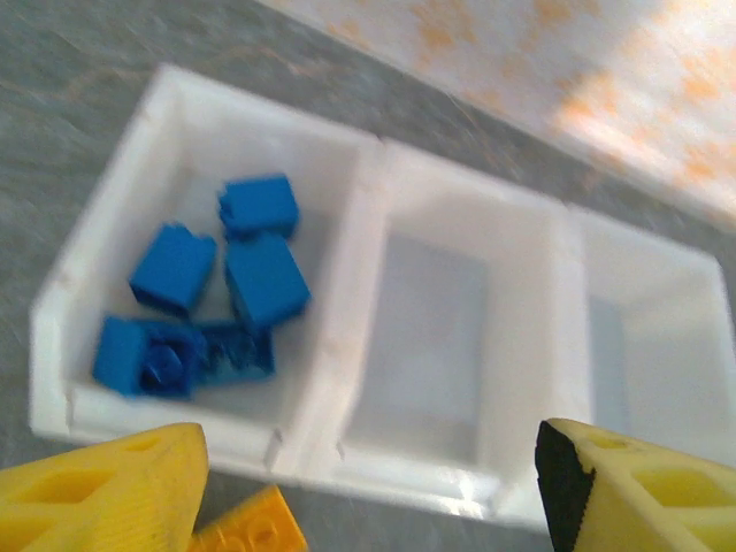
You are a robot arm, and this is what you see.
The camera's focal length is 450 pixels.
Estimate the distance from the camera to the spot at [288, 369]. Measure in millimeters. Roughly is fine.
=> 266
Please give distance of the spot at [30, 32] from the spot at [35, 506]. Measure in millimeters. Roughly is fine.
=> 360
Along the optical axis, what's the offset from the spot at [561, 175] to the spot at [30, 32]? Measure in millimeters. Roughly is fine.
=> -103
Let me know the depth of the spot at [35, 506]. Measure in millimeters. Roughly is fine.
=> 61
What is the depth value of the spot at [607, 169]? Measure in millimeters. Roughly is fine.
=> 433
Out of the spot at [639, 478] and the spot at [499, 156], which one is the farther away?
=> spot at [499, 156]
